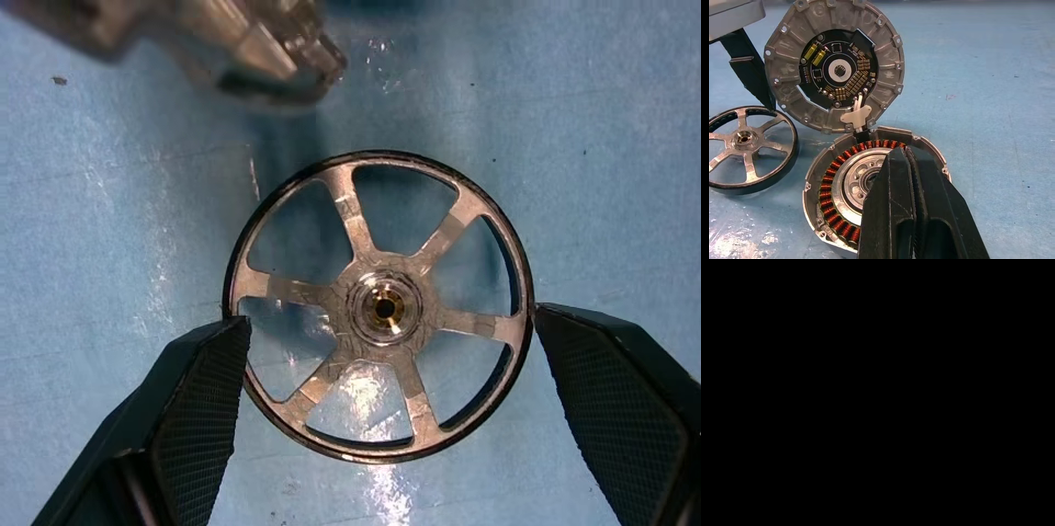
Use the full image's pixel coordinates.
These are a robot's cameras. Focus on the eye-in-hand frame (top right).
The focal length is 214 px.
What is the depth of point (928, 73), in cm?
28.5
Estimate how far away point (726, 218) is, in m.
0.17
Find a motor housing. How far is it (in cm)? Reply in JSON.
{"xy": [839, 199], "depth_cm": 14.3}
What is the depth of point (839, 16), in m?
0.13
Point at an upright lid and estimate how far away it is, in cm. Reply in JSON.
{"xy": [834, 64], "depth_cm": 14.9}
